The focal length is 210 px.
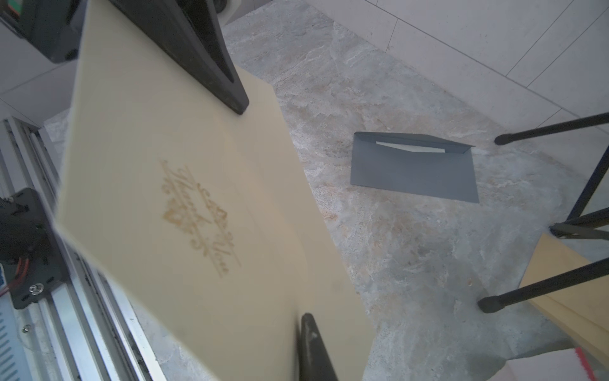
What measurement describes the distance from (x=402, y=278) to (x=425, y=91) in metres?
0.398

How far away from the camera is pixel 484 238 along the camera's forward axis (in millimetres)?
351

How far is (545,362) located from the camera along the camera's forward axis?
0.279 metres

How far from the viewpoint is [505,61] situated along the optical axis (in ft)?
1.240

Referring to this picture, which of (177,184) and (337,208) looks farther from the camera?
(337,208)

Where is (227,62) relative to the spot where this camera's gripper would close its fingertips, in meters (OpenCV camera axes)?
(-0.042, -0.130, 0.035)

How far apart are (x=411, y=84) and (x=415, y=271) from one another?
396 mm

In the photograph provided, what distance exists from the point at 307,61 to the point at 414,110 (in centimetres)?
27.8

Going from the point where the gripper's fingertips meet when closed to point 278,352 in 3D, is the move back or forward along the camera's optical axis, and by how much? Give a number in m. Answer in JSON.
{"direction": "back", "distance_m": 0.025}

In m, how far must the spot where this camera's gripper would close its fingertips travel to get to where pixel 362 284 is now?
0.264

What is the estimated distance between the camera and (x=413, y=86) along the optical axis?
489mm

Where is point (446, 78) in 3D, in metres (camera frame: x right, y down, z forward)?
(0.329, -0.249, 0.463)

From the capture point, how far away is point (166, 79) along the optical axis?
9.3cm

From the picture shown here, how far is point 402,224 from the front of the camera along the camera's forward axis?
1.195 feet

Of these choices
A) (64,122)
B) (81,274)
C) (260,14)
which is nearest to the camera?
(81,274)

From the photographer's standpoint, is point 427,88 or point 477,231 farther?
point 427,88

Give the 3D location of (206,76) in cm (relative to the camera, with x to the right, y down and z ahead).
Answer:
(-4.7, -6.1, 11.2)

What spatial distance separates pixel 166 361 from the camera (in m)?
0.294

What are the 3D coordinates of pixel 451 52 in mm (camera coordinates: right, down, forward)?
(316, -280, 430)

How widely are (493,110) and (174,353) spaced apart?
0.692 metres

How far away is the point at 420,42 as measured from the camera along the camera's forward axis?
46.0cm

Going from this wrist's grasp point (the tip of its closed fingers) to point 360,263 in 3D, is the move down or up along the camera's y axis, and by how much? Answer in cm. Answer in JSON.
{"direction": "down", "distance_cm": 4.1}

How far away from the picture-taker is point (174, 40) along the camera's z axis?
0.319 ft

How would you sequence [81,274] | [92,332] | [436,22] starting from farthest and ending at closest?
[436,22] > [81,274] > [92,332]

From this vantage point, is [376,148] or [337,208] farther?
[376,148]

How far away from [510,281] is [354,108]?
0.391 metres

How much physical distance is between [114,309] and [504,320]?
575 millimetres
